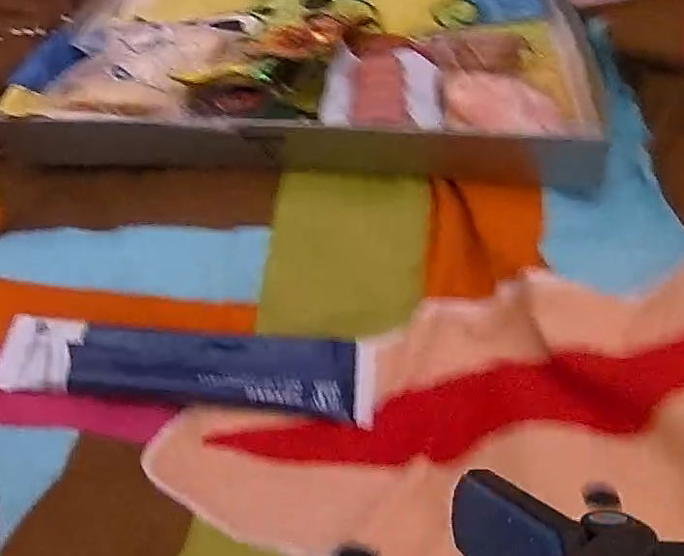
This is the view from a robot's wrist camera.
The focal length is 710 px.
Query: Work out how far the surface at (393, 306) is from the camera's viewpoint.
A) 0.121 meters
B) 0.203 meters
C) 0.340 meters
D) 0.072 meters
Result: C
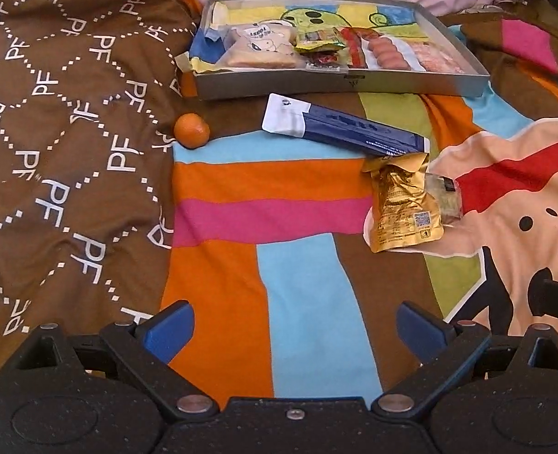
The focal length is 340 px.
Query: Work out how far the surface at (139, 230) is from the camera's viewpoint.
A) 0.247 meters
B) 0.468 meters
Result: A
